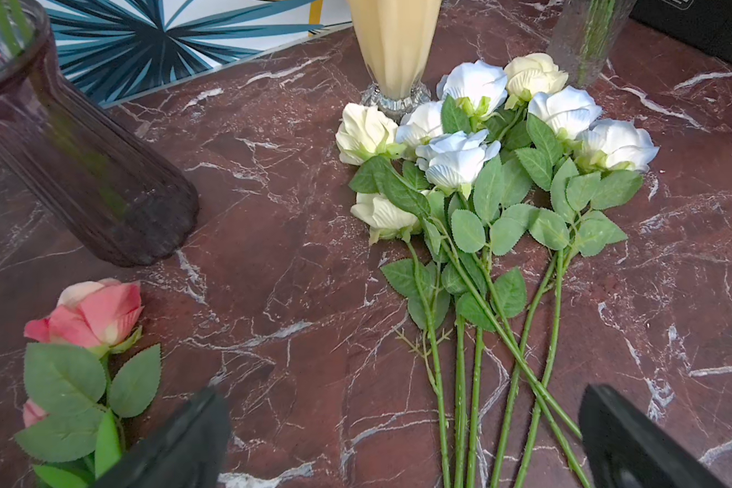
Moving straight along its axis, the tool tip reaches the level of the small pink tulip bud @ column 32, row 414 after 0.117 metres.
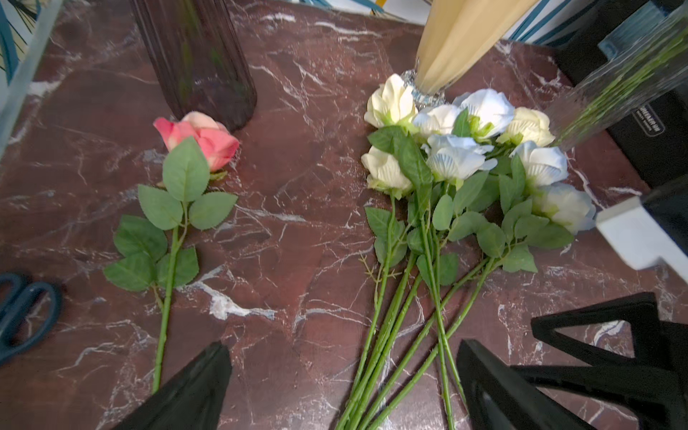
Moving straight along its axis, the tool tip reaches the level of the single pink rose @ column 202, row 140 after 0.192 metres.
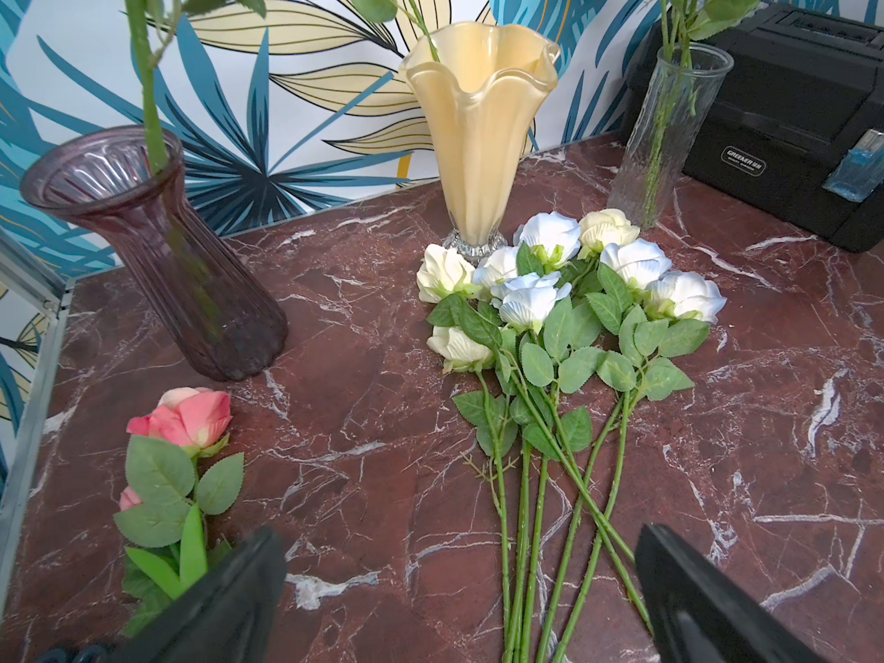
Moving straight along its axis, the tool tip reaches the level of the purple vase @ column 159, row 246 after 0.216 metres.
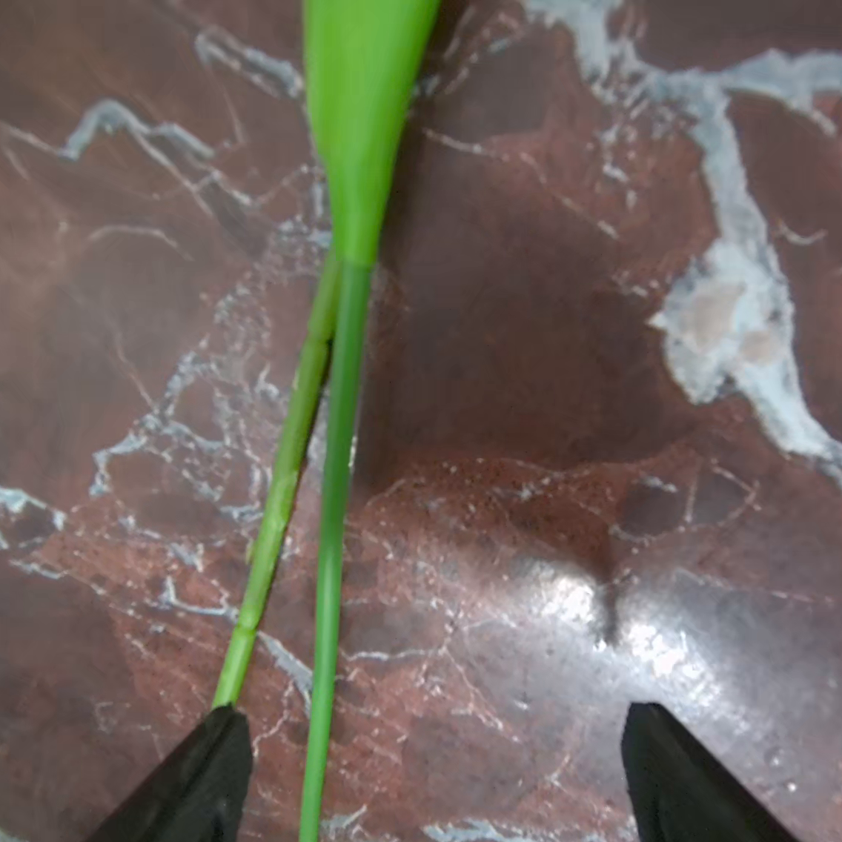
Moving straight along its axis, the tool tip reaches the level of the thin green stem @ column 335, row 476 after 0.026 metres.
